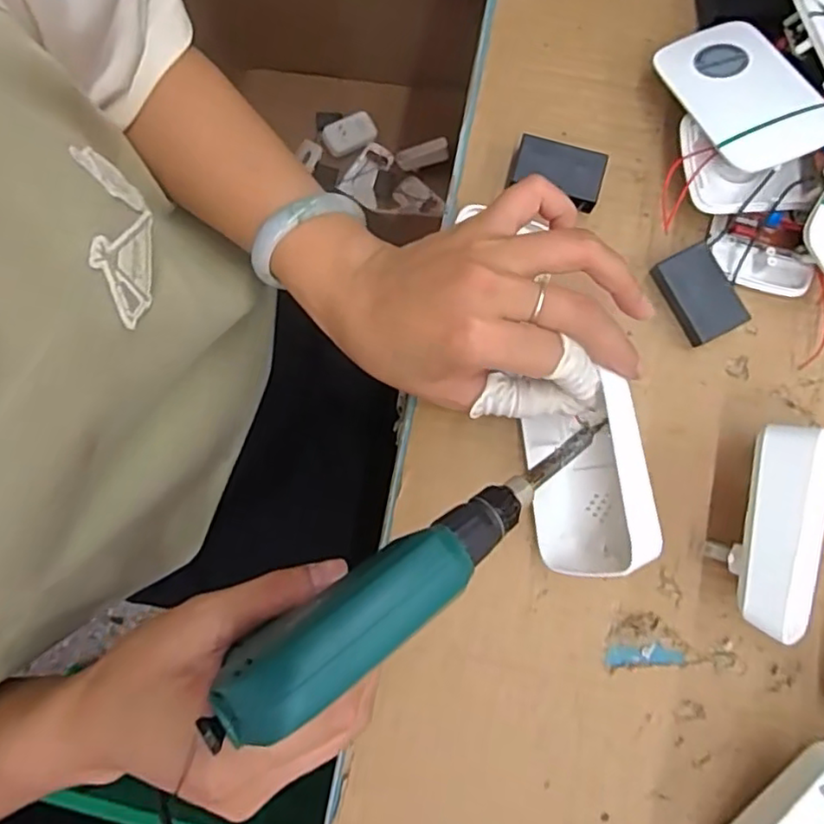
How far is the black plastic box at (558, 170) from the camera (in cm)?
35.0
